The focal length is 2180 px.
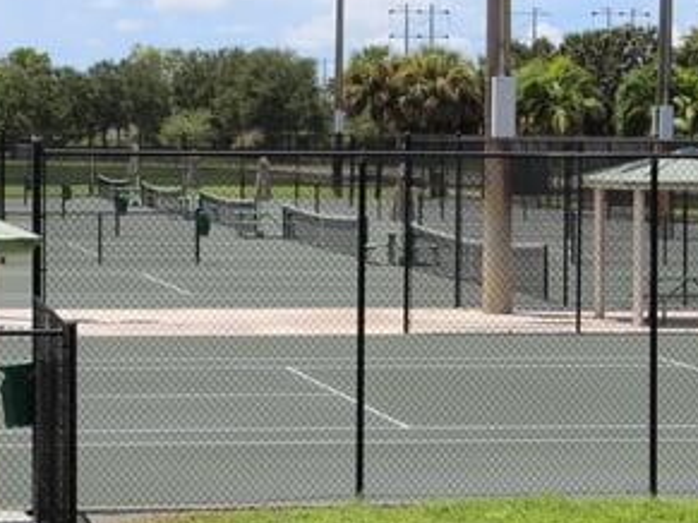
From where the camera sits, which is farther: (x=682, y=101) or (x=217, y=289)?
(x=682, y=101)

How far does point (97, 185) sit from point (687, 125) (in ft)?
69.6

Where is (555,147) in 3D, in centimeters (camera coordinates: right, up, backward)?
(496, 274, -5262)

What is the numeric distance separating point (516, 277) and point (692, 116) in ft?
125

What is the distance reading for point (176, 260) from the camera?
45.8 meters

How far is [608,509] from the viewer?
15.3m

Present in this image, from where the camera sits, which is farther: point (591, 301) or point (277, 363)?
point (591, 301)

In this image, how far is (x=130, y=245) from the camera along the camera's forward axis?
2004 inches

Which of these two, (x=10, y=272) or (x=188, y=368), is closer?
(x=188, y=368)

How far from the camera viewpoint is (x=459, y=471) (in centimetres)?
1798

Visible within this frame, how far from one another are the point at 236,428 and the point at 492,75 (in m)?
14.2

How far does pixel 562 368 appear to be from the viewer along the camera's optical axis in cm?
2671

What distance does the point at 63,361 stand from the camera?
1354 cm

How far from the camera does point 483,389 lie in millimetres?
24052

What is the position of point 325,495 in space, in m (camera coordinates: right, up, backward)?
(-0.18, -1.78, -16.63)

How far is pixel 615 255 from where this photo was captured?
4740 cm

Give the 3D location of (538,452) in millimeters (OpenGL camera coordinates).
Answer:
(1670, -1681, -19358)

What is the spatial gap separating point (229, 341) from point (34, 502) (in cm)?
1432

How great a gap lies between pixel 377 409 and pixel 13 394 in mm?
8601

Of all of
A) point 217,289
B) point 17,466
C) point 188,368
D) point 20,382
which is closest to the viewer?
point 20,382

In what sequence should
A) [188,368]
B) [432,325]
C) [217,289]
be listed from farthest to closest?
[217,289] > [432,325] > [188,368]

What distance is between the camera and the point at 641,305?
3369 cm

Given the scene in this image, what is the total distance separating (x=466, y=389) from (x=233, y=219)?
3494 cm
